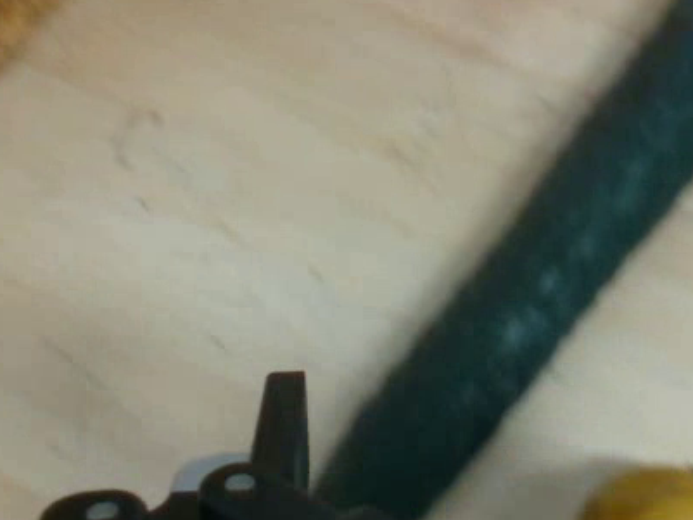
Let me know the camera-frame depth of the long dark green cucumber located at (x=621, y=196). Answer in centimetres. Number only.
30.0
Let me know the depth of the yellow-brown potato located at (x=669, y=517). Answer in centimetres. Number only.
25.7
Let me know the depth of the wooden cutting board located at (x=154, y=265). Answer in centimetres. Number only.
32.7
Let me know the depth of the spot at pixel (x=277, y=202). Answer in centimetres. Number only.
33.1
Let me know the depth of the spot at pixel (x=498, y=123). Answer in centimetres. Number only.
33.6
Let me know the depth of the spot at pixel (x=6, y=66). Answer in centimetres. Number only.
34.4
